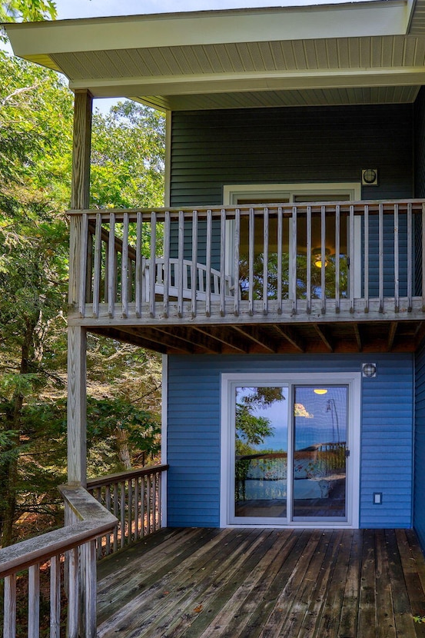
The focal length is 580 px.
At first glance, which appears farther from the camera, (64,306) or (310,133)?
(64,306)

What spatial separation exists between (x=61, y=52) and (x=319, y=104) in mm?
3418

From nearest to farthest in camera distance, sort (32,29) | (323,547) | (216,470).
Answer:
1. (32,29)
2. (323,547)
3. (216,470)

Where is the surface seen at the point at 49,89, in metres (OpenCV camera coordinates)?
(-3.60, -5.07, 12.69)

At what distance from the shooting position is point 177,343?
6611 mm

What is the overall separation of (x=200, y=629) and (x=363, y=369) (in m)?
3.92

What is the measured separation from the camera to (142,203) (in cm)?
1507

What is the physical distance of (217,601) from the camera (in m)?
4.32

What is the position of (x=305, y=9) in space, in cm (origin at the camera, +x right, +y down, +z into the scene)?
(75, -251, 465)

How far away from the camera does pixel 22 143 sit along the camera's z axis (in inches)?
371

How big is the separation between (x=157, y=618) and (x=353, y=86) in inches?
184

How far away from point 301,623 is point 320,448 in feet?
10.3

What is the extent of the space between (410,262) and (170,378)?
3.47 meters

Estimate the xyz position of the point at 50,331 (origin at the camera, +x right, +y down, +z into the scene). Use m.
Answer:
(-2.83, 0.22, 10.09)

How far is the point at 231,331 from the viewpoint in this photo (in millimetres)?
5993

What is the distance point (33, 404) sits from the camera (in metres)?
8.95

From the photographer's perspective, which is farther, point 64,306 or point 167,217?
point 64,306

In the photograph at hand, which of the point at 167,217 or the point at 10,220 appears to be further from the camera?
the point at 10,220

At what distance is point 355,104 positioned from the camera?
7062 mm

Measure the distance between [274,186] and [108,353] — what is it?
6167 mm

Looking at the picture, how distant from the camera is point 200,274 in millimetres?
6658

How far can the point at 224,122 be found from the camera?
737 centimetres

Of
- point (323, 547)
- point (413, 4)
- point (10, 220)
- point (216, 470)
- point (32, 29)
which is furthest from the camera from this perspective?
point (10, 220)
